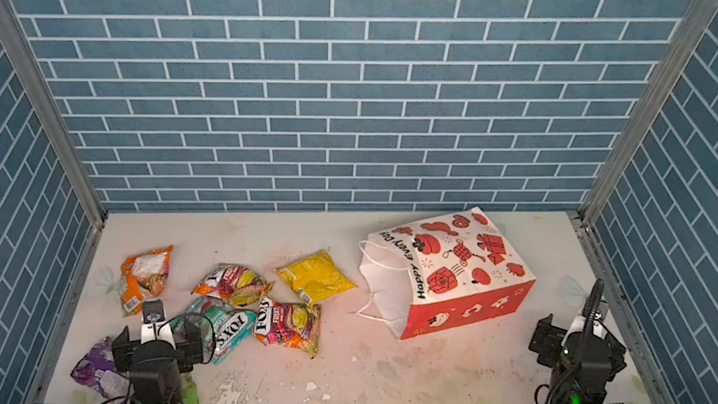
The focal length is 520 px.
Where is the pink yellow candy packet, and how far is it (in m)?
(296, 324), 0.970 m
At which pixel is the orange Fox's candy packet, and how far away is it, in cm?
(237, 285), 105.8 cm
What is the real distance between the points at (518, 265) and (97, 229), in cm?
99.1
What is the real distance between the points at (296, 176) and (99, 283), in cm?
49.6
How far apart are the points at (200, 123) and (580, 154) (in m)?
0.841
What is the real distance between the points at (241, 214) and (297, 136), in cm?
25.3
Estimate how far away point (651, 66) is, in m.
0.999
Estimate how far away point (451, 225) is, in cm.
106.4
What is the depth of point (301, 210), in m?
1.281
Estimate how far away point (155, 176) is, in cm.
121.0
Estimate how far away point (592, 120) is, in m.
1.087
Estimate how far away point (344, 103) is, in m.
1.052
